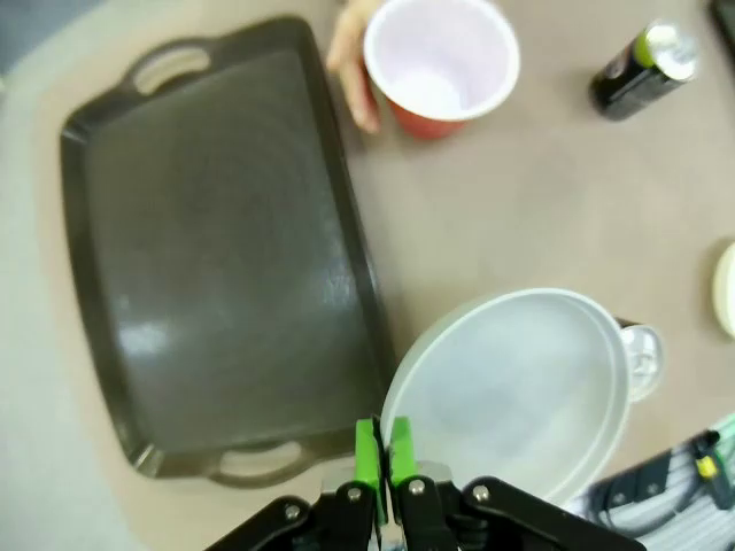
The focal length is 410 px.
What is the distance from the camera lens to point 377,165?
33.0 centimetres

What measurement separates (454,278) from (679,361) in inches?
9.77

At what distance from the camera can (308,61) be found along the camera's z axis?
1.039 ft

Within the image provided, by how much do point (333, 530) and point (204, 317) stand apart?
30.3cm

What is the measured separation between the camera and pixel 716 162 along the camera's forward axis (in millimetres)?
303

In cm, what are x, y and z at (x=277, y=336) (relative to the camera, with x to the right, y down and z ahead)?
(-8.5, 3.4, 35.1)

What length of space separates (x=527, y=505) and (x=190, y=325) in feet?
1.108

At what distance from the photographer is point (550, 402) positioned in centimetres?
17.3

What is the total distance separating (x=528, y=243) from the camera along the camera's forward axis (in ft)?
1.074

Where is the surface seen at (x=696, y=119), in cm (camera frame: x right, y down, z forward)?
(32.2, -17.9, 29.8)

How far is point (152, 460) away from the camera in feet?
1.190

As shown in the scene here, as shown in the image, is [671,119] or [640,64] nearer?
[640,64]

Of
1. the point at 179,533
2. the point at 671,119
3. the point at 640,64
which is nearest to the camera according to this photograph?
the point at 640,64

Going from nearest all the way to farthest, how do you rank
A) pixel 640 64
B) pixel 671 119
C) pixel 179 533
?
pixel 640 64, pixel 671 119, pixel 179 533

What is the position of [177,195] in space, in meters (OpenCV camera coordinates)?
(-0.180, -0.093, 0.340)

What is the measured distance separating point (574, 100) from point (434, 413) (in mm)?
307

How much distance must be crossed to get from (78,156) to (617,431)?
1.636 feet

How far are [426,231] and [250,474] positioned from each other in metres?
0.278

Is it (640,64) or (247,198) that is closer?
(640,64)

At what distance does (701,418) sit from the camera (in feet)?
1.107

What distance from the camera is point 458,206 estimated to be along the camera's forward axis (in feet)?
1.079

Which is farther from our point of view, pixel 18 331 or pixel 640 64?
pixel 18 331

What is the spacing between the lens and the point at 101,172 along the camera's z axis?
33.9 cm
